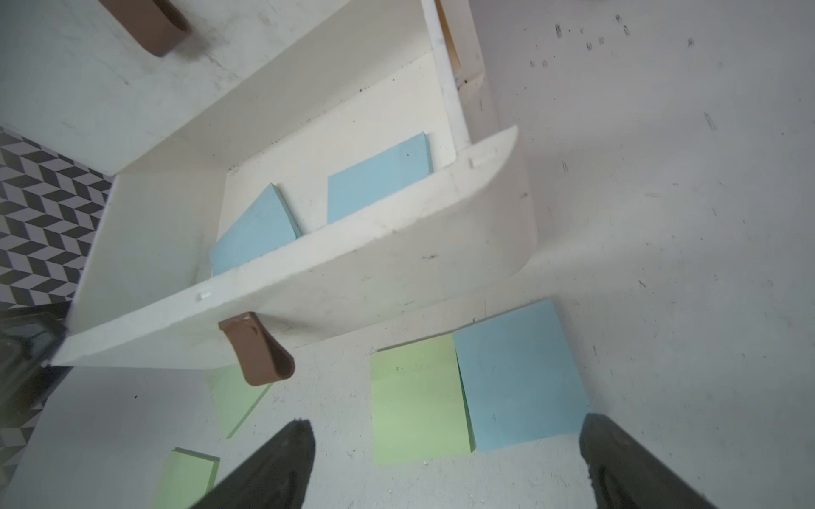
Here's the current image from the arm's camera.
[request] distance from fingertips to the blue sticky note @ (524, 393)?
(1) 41.7cm
(2) 21.9cm
(3) 6.0cm
(4) 11.4cm
[reply] (4) 11.4cm
[request] How far are the pincers' tips from the drawer @ (380, 78)?
(1) 20.7cm
(2) 11.1cm
(3) 3.2cm
(4) 5.9cm
[reply] (1) 20.7cm
[request] The paper @ (191, 469): how far above or below the gripper axis, as the wrist camera sees it?
(1) up 20.0cm
(2) down 20.0cm
[reply] (2) down 20.0cm
[request] hmm, the paper @ (191, 469)... left of my hand or right?
(1) left
(2) right
[reply] (1) left
